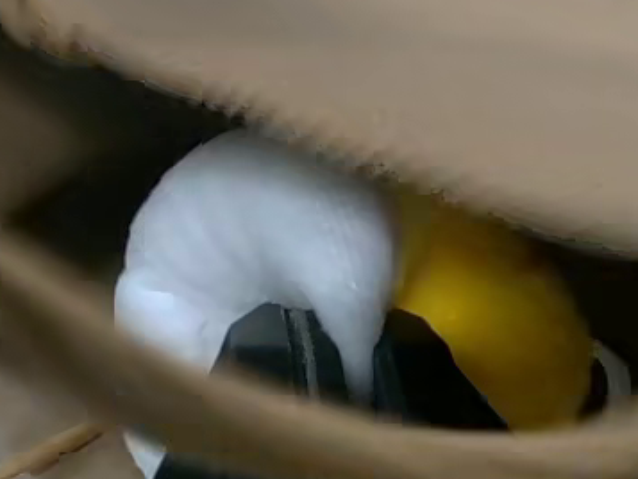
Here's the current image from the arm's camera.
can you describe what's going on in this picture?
black gripper fingers are around part of a soft-looking white item, with a smooth yellow item beside it. tan surfaces cover the top and bottom of the view, and the gap between them is dark. the edges in the foreground are blurry.

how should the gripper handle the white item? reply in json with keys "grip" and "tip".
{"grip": "gentle pinch", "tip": "lift slowly and keep it from snagging on the tan edges"}

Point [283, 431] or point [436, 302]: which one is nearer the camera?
point [283, 431]

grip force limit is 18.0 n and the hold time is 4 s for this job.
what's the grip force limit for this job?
the grip force limit is 18.0 n.

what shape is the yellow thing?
it looks rounded and bulging, though part of it is hidden.

